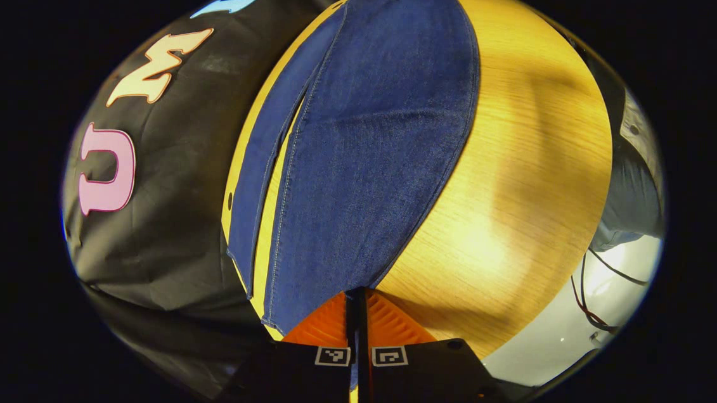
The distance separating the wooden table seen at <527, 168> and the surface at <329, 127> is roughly 6.7 inches.
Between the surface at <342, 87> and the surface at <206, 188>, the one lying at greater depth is the surface at <206, 188>.
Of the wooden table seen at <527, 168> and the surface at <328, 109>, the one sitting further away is the surface at <328, 109>.
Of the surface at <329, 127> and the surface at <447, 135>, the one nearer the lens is the surface at <447, 135>.
